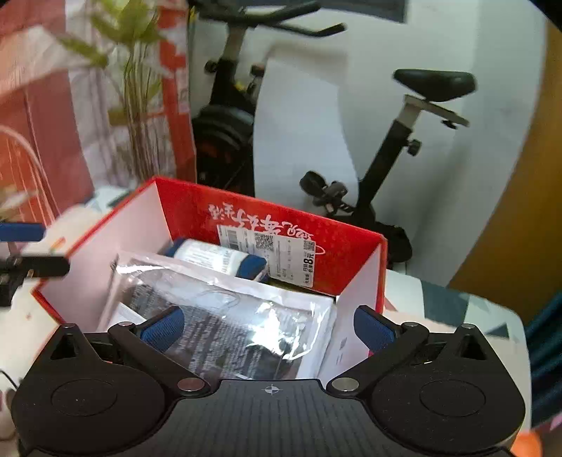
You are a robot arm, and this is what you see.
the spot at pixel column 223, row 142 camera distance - 86.3 centimetres
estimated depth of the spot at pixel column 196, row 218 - 34.1 centimetres
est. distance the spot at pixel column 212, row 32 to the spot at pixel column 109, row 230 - 93.9 centimetres
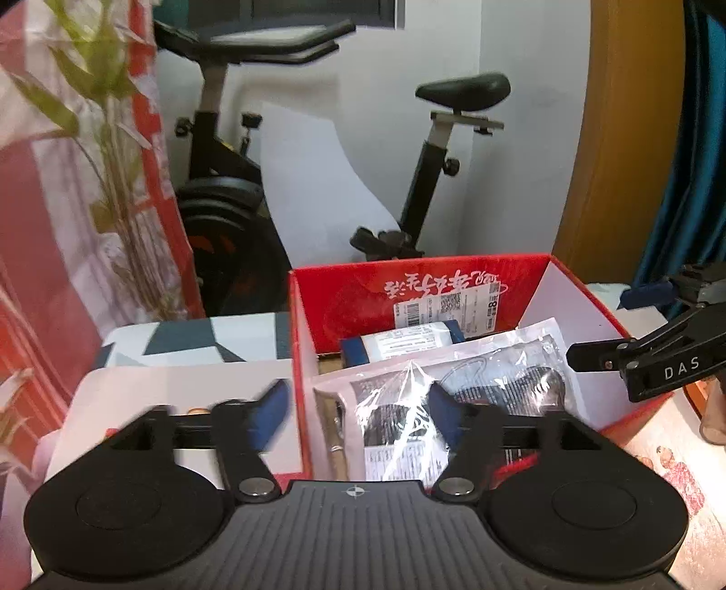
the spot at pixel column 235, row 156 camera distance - 73.1 centimetres
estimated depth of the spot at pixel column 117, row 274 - 44.8 centimetres
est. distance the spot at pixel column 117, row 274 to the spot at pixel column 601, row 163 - 92.2 centimetres
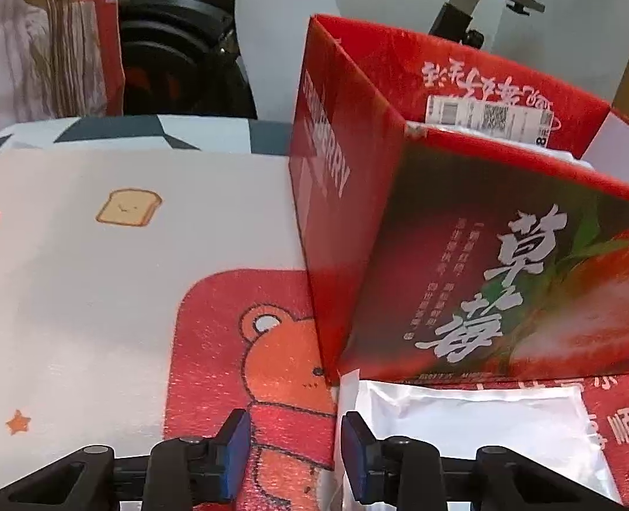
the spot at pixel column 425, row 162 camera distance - 12.5 centimetres
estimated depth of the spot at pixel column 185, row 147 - 36.3 centimetres
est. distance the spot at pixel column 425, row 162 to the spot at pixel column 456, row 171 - 1.1 centimetres
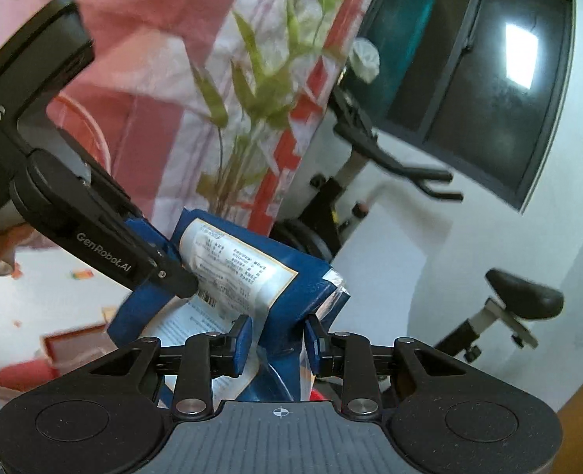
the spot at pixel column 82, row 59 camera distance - 10.5 centimetres
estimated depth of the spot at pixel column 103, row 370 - 6.8 centimetres
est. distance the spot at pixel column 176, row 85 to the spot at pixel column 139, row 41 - 11.7 centimetres
